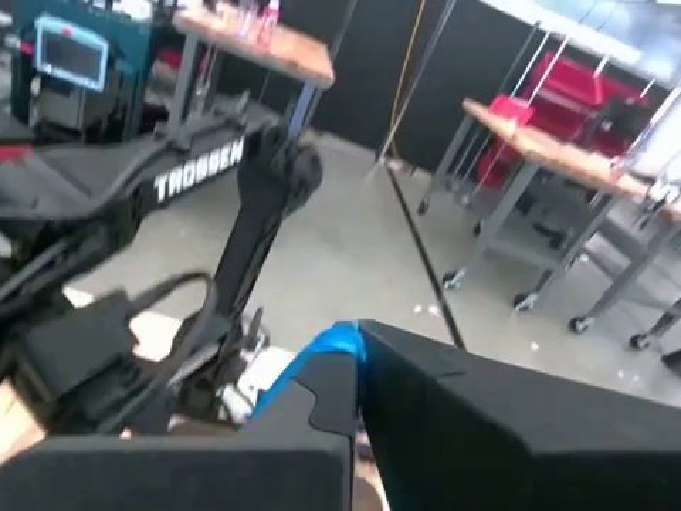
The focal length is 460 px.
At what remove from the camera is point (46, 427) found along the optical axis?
24.2 cm

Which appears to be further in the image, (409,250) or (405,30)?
(405,30)

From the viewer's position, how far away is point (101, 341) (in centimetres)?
22.2

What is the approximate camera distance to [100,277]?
73.68 inches

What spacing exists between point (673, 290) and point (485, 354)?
2.090 metres

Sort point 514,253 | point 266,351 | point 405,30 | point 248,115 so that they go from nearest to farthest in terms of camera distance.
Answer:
point 248,115
point 266,351
point 514,253
point 405,30

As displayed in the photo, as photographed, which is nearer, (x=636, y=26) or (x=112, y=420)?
(x=112, y=420)

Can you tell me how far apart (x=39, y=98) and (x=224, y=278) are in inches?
92.99

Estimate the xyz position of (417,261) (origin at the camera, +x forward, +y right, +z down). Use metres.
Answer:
(3.267, 0.535, 0.045)

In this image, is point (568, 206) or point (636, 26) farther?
point (636, 26)

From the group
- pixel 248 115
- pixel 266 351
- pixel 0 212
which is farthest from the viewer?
pixel 266 351

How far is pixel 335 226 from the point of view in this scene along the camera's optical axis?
3.207 meters

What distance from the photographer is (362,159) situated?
472.3 cm

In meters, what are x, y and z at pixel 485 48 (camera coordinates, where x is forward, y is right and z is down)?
(4.221, 1.301, -1.860)

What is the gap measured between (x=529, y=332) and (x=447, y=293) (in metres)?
0.580

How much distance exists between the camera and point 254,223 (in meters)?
0.497

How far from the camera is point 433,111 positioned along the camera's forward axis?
4.497 meters

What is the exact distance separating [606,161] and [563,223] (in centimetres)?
58.4

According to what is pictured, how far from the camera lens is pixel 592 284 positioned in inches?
163.01

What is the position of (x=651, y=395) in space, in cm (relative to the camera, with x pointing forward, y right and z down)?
(294.4, 191.9, 86.5)

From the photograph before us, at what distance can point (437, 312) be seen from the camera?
9.101 feet

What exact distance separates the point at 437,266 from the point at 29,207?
10.438 ft

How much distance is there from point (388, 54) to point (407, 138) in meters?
0.828
